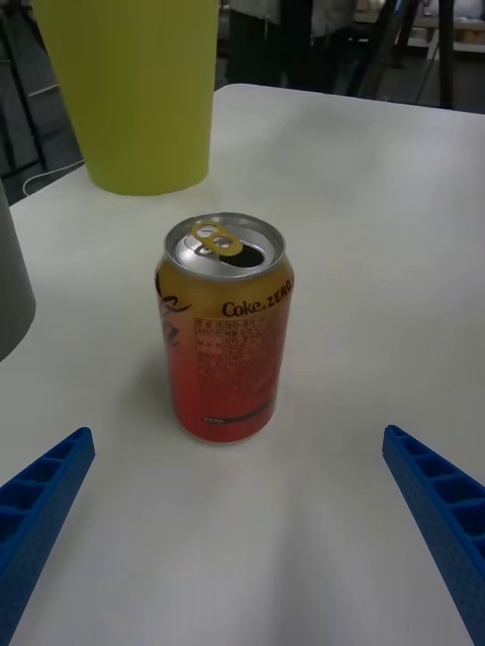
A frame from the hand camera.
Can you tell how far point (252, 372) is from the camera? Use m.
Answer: 0.195
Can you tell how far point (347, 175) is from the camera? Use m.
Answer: 0.539
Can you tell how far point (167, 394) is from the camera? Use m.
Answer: 0.267
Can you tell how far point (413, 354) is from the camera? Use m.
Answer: 0.299
